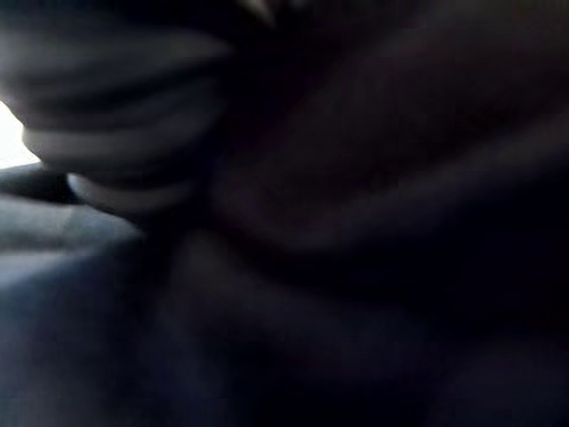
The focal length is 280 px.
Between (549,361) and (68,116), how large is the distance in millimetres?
136

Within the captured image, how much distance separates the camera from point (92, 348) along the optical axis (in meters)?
0.063

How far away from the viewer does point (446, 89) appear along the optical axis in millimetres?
64

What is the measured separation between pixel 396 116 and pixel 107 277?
8.6 cm

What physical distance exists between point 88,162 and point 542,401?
0.403 feet

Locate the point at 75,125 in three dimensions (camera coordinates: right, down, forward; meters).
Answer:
(-0.047, -0.024, 0.068)

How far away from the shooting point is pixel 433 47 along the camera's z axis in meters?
0.073

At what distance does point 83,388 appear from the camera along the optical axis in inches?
2.25

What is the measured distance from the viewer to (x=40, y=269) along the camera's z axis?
7.2cm

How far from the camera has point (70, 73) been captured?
6.0cm

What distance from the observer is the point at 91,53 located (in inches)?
2.37

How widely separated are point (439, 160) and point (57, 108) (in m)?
0.087

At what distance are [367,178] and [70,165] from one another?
0.242 feet

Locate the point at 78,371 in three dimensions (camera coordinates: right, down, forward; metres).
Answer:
(-0.041, 0.031, 0.059)

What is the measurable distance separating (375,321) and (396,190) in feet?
0.103

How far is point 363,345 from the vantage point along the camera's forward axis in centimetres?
6.7

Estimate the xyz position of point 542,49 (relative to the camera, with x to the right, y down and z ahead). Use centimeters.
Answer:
(8.0, -5.2, 8.0)

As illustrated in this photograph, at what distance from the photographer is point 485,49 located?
86 millimetres
